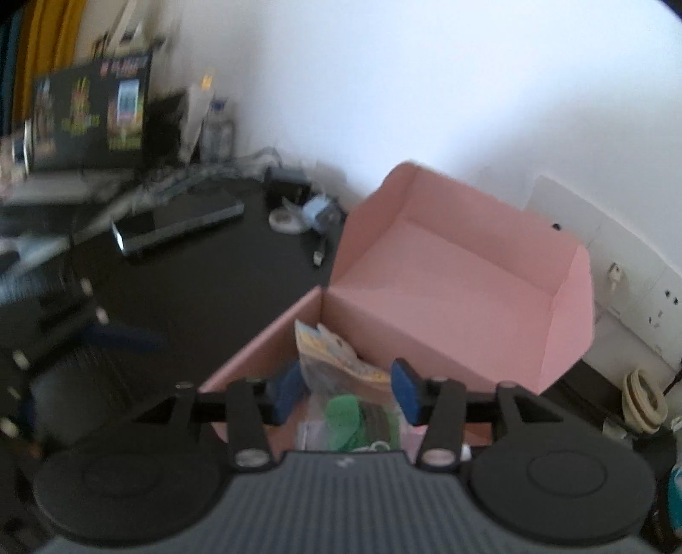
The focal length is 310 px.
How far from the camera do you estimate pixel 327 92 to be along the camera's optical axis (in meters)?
0.39

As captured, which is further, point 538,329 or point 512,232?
point 512,232

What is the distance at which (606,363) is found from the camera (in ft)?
0.91

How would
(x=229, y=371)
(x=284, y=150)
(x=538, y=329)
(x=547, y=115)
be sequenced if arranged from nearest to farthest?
1. (x=229, y=371)
2. (x=538, y=329)
3. (x=547, y=115)
4. (x=284, y=150)

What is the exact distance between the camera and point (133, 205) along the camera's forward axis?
377 millimetres

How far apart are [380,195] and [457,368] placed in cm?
13.7

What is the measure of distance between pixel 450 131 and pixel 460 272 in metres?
0.19

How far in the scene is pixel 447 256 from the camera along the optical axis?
25.1 cm

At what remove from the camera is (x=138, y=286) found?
0.858ft

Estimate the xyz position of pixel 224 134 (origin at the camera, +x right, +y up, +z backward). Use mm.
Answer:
(-234, 302, -535)

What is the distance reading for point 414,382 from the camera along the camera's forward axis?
3.92 inches

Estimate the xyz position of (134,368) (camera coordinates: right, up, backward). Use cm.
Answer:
(-16.2, -6.1, -20.0)

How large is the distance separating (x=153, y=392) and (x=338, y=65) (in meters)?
0.44

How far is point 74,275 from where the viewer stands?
0.25 metres

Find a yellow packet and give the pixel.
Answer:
(337, 354)

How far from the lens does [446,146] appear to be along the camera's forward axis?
330 mm

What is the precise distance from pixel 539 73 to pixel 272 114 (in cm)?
41.8

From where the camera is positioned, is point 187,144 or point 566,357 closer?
point 566,357
